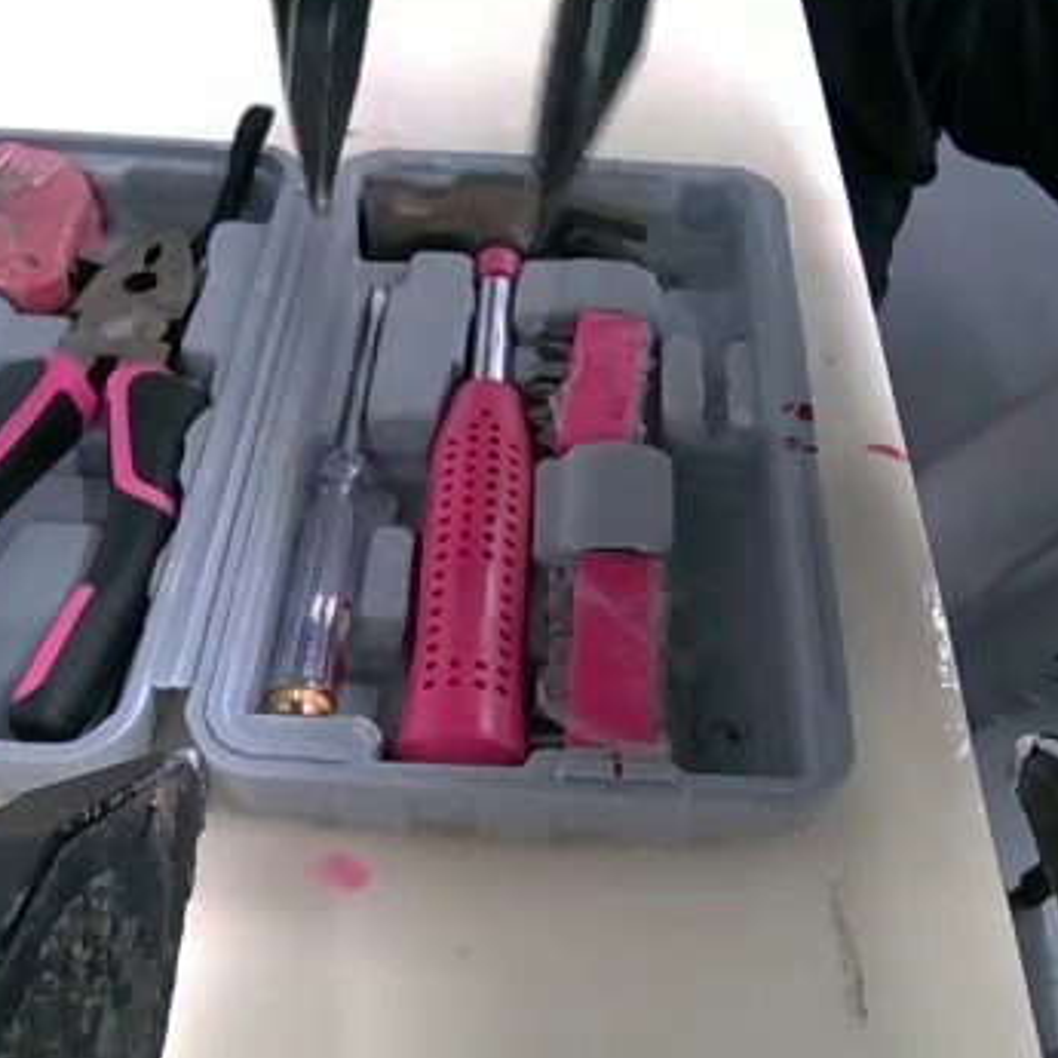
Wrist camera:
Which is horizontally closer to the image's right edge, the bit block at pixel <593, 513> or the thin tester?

The bit block

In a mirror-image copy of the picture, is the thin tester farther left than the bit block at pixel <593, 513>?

No

